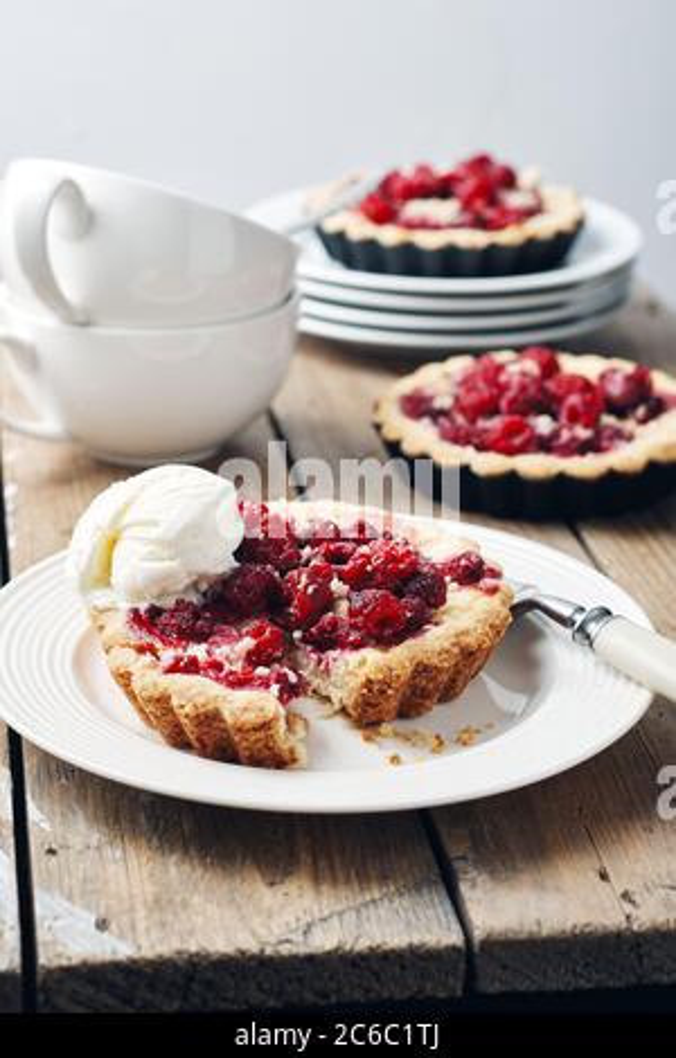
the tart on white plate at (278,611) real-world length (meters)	0.115
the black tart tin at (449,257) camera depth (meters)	0.998
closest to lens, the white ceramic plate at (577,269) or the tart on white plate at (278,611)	tart on white plate
